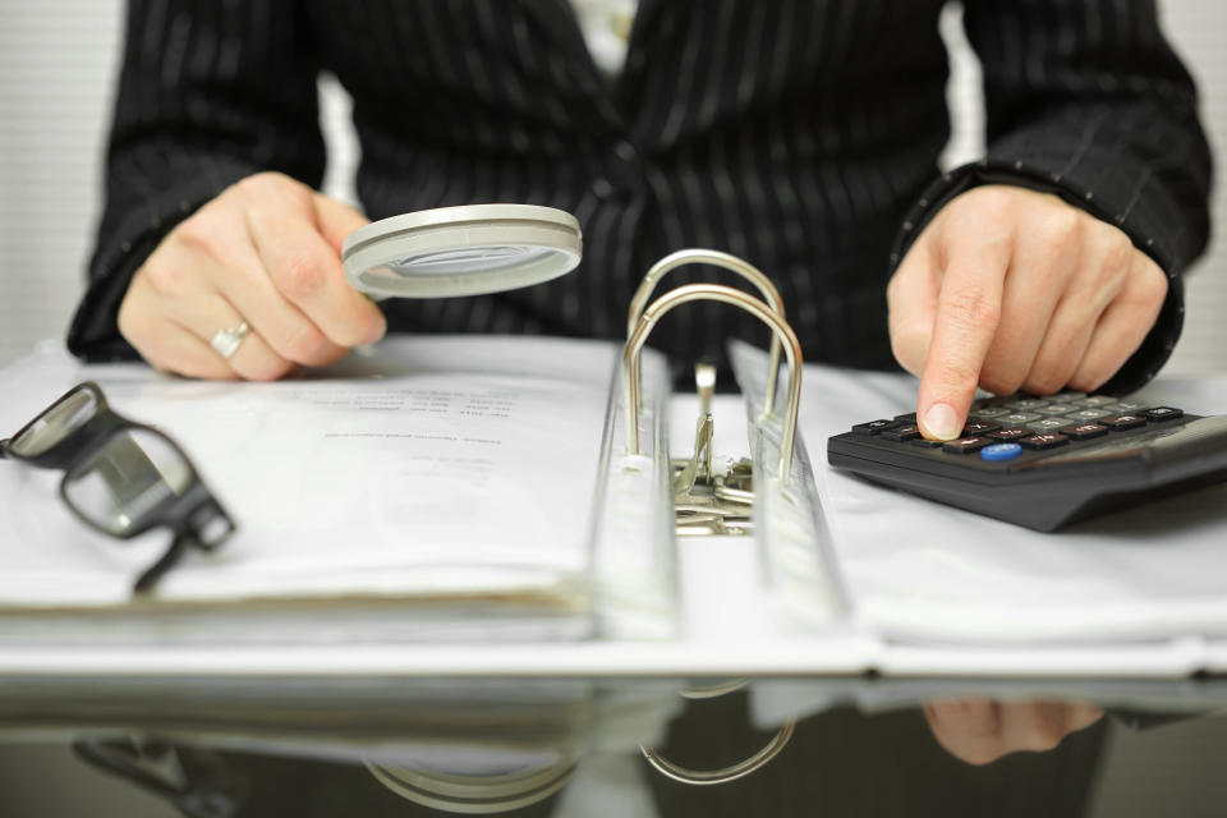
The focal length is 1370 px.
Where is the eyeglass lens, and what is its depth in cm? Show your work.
Location: (127, 479)
Edges: (73, 505), (182, 455)
Span in the image = sqrt((182 - 73)**2 + (505 - 455)**2) = 120 px
Actual span ~ 3.4 cm
Depth = focal length * actual span / span in the image = 1370 * 3.4 / 120 = 38.8 cm
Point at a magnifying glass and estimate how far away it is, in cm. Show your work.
Location: (462, 251)
Edges: (344, 263), (582, 238)
Span in the image = sqrt((582 - 344)**2 + (263 - 238)**2) = 239 px
Actual span ~ 8.2 cm
Depth = focal length * actual span / span in the image = 1370 * 8.2 / 239 = 47.0 cm
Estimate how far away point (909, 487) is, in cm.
44.2
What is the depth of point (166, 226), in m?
0.608
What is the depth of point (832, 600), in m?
0.381
